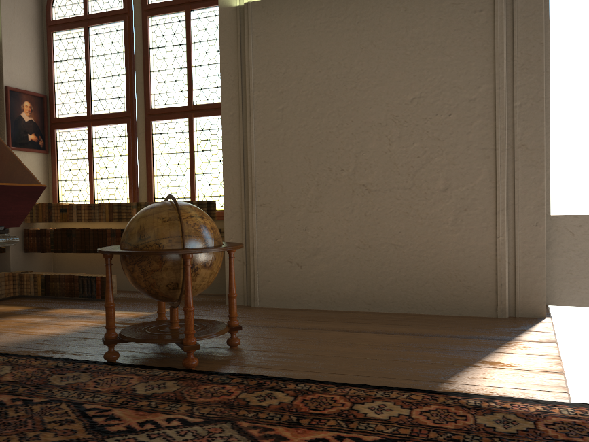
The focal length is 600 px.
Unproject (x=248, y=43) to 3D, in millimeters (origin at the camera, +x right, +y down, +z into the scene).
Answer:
(-603, -2309, 7897)

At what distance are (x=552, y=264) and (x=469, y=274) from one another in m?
1.36

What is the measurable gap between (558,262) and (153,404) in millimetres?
5611

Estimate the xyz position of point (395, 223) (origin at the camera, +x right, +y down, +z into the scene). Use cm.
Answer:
(121, 3, 727)

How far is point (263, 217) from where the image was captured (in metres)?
7.88

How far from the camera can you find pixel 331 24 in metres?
7.49

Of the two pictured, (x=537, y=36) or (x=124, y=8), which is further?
(x=124, y=8)

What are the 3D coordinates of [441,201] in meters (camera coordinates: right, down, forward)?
(1.73, -0.23, 7.07)

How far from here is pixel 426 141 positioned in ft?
23.3

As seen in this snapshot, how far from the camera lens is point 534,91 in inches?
266

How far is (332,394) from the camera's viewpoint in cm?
408

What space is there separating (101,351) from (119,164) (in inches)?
192

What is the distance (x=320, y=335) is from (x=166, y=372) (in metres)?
1.88

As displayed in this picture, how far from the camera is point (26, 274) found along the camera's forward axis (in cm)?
927

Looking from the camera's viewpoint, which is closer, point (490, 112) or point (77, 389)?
point (77, 389)

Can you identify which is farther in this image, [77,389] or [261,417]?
[77,389]

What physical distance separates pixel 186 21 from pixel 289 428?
7351 mm

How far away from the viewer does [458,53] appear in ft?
22.8

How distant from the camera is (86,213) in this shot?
9.32 metres

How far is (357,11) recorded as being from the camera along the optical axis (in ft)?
24.2

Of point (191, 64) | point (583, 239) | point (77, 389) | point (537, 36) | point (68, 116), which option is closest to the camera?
point (77, 389)

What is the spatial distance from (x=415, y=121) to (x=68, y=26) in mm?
6295

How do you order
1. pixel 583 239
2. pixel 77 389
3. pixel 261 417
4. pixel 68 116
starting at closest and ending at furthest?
pixel 261 417 < pixel 77 389 < pixel 583 239 < pixel 68 116
